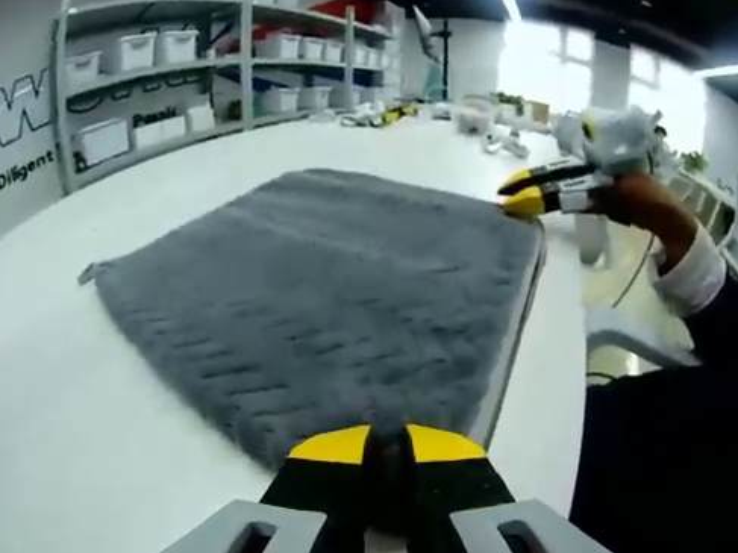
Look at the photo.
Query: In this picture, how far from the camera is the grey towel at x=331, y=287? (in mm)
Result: 216 mm
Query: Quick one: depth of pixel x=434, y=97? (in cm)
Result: 185.2 cm
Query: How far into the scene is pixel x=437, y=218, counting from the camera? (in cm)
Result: 31.2 cm
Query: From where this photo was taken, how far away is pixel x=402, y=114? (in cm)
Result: 125.2 cm
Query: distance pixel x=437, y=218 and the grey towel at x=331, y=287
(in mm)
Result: 149 mm
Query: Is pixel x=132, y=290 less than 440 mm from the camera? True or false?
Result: True
